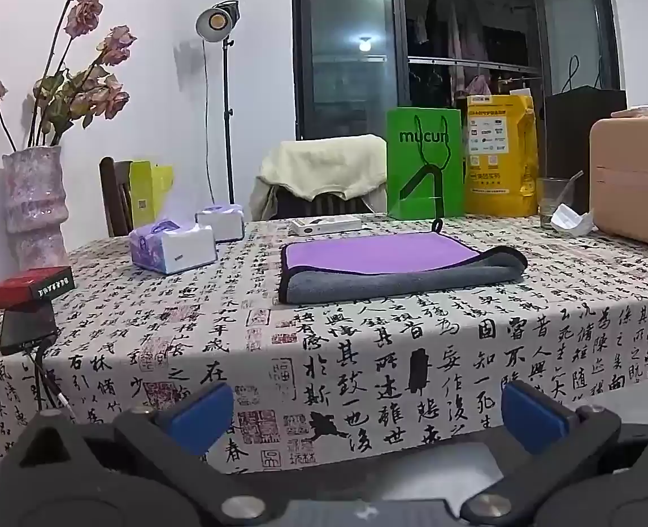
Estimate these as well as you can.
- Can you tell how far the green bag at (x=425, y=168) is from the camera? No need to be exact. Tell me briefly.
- Looks like 961 mm.
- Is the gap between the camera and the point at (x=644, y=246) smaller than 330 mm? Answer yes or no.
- No
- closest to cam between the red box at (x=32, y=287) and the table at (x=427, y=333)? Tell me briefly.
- I'd say the table.
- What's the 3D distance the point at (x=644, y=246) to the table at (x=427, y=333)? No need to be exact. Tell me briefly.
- Roughly 556 mm.
